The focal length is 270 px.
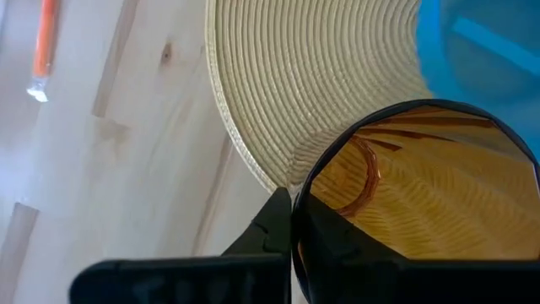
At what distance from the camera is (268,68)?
21.4 cm

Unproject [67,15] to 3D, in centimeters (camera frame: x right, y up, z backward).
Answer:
(-16.8, 11.4, -22.2)

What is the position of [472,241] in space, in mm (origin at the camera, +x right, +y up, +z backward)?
(92, -40, -124)

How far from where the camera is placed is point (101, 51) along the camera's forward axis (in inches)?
8.76

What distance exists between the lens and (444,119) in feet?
0.394

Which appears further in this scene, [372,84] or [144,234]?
[144,234]

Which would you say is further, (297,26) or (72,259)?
(72,259)

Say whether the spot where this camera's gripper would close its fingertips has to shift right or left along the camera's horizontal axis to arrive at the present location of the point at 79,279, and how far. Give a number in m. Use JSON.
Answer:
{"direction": "left", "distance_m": 0.036}

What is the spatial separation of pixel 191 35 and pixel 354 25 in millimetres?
129

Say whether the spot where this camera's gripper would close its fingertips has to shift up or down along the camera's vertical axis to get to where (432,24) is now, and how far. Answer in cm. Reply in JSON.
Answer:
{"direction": "up", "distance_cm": 9.1}

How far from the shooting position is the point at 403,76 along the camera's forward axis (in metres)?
0.209

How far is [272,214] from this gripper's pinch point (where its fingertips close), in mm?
29

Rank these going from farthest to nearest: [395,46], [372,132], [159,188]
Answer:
[159,188], [395,46], [372,132]

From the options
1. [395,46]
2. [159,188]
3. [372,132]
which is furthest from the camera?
[159,188]

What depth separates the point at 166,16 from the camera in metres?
0.217

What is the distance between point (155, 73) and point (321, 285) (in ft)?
0.688

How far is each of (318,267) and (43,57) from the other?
27.7 centimetres

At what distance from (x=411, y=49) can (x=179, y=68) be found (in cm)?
18.2

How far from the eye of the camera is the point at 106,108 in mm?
226

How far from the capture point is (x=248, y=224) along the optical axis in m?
0.227

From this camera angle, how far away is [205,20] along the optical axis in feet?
0.702

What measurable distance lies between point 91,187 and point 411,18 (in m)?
0.293

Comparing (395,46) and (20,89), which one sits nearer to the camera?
(395,46)

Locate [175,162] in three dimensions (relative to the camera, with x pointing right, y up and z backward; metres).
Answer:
(-0.080, -0.007, -0.226)

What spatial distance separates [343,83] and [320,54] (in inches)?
1.14

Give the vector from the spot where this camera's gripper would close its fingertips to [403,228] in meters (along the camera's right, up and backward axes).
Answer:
(0.056, -0.018, -0.026)

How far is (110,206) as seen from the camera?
232 mm
